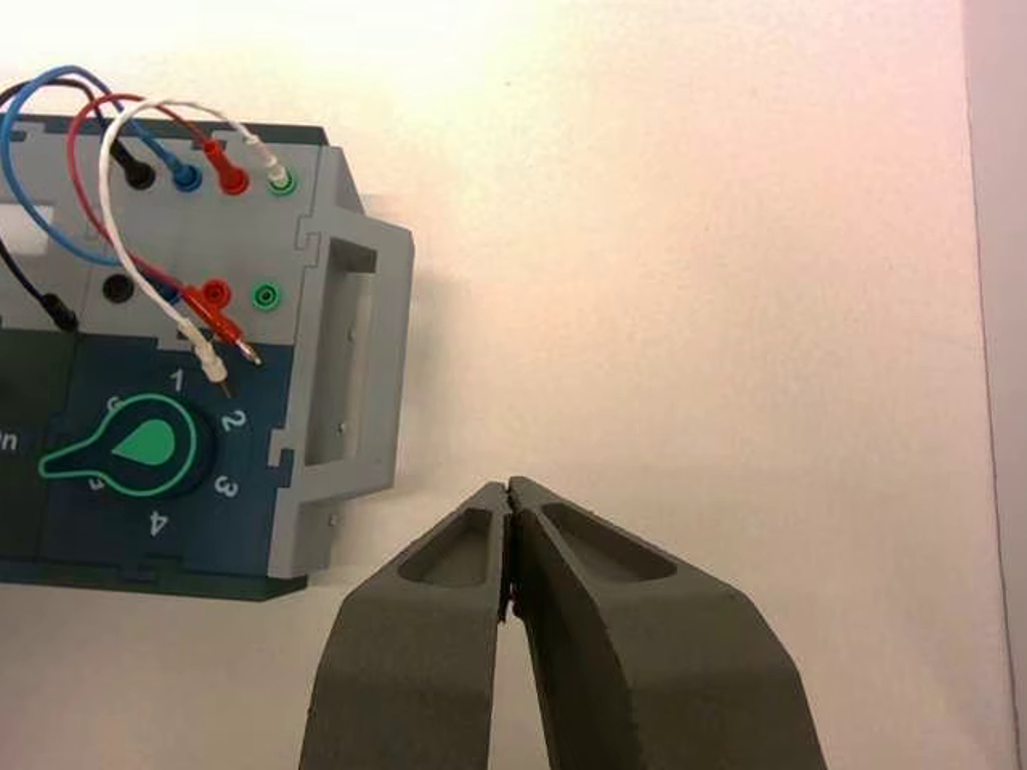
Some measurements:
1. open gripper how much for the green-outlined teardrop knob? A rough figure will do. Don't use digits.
thirty-nine millimetres
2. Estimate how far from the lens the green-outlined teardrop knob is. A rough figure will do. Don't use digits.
two hundred seventy-two millimetres
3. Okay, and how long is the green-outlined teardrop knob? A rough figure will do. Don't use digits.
fifty-five millimetres
